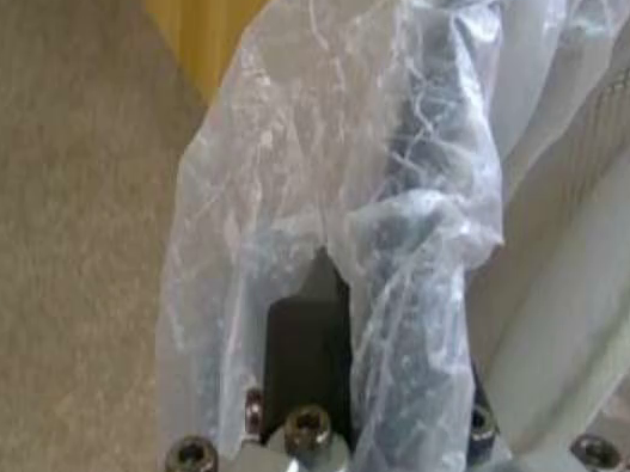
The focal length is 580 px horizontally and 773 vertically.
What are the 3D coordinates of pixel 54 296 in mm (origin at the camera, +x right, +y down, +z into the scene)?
(-229, 40, 503)

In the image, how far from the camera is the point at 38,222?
545 millimetres

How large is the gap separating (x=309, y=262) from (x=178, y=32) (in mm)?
630

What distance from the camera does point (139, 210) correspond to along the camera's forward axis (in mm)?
579

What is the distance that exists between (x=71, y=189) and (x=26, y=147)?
66 millimetres

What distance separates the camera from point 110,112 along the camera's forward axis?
651mm

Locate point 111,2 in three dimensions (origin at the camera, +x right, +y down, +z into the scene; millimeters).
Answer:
(-267, -229, 773)

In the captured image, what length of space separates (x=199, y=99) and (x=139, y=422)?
0.333 meters

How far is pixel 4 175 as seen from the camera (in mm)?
568

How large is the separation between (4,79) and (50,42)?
0.075 m

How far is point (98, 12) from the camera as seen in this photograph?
75.6cm

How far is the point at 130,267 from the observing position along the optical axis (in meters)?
0.539

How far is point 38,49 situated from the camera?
68.9 cm

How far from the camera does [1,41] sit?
683 mm

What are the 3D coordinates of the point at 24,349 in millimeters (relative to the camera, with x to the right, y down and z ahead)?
(-240, 70, 468)

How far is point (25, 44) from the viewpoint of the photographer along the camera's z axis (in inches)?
27.02

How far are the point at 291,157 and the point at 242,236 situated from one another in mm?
20
